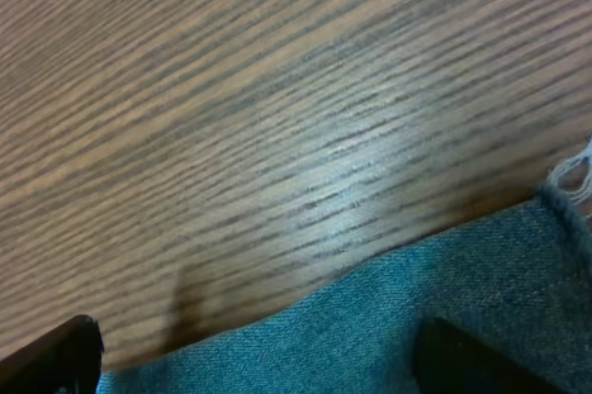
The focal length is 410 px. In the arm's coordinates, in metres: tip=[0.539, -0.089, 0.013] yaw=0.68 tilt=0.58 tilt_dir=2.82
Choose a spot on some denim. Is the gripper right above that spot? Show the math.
Denim: pixel (512, 274)
Spot straight below the gripper: (277, 320)
Gap right in the picture ≈ 0.056 m
Gap up in the picture ≈ 0.017 m
Picture right, in the arm's axes = (cos(yaw), sin(yaw)) = (cos(0.68), sin(0.68)) = (0.778, 0.629)
Picture up, in the arm's axes = (-sin(yaw), cos(yaw)) = (-0.629, 0.778)
Move = gap right * picture right + gap up * picture up = 0.056 * (0.778, 0.629) + 0.017 * (-0.629, 0.778) = (0.033, 0.048) m
Target = tip + move = (0.539, -0.089) + (0.033, 0.048) = (0.572, -0.041) m
Length of the move = sqrt(0.033^2 + 0.048^2) = 0.058 m
Lined up (within 0.02 m)? 0.058 >= 0.02, so no
